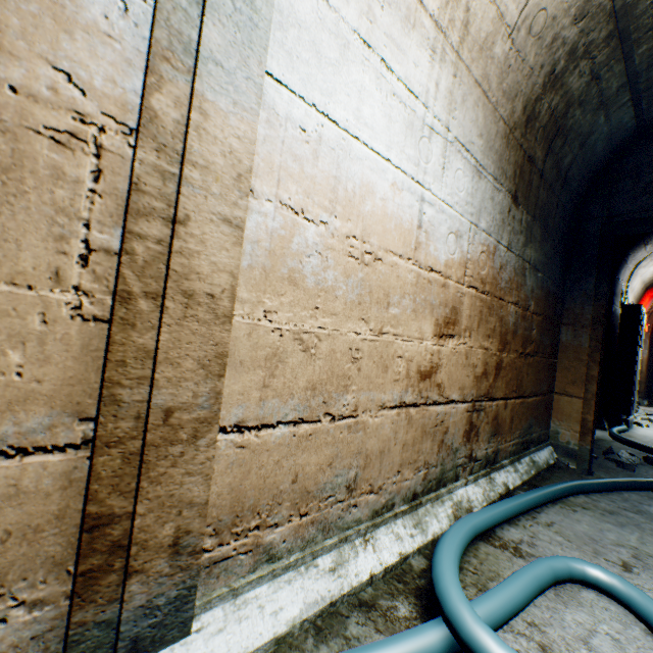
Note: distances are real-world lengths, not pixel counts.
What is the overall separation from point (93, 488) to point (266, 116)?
993 millimetres

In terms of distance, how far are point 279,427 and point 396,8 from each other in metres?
1.57

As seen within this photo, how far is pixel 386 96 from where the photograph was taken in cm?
123

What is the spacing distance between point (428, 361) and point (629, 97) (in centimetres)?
274

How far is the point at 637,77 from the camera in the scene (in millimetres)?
2281

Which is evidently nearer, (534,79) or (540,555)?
(540,555)

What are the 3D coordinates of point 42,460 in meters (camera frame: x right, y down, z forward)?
(-0.55, 0.26, 0.64)

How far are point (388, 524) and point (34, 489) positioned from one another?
1.24m

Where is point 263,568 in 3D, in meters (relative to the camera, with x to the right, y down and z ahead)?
(-0.19, 0.74, 1.00)

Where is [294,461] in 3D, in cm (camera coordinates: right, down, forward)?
(-10, 44, 105)

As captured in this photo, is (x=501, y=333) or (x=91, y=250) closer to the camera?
(x=91, y=250)

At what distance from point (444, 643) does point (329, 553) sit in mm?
410

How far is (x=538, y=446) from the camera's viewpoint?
9.27ft

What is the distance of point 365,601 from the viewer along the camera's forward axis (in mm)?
1136

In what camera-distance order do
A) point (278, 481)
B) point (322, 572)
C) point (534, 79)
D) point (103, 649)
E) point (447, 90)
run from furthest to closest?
1. point (534, 79)
2. point (447, 90)
3. point (322, 572)
4. point (278, 481)
5. point (103, 649)

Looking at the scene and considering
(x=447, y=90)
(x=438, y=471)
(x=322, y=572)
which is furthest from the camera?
(x=438, y=471)

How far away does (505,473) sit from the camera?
2.24m

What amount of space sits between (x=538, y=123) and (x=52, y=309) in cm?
281

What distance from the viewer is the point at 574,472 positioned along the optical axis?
277 centimetres

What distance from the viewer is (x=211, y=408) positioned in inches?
32.2

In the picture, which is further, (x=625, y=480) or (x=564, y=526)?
(x=625, y=480)

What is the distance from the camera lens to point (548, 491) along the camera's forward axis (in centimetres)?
205

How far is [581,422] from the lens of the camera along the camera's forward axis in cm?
288
